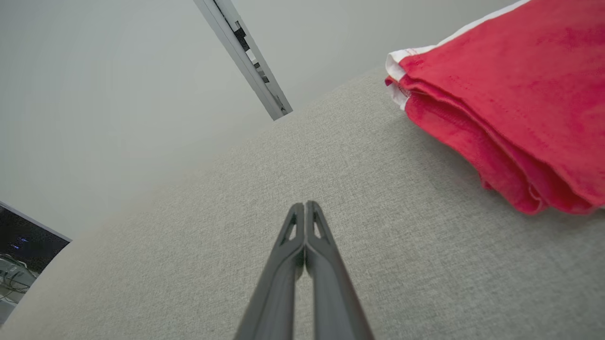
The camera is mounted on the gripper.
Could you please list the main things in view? Folded red and white cloth, gripper fingers, pale grey surface, metal rail, some cables
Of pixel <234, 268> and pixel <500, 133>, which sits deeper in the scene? Pixel <234, 268>.
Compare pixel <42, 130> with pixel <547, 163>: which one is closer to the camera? Pixel <547, 163>.
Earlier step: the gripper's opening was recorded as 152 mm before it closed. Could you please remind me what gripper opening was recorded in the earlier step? 152 mm
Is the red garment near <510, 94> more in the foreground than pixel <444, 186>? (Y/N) Y.
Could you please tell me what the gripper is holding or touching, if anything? The gripper's fingers are closed together and do not appear to be holding anything.
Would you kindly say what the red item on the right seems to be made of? It seems to be made of soft woven or knitted fabric.
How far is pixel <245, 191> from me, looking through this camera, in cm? 27.2cm.
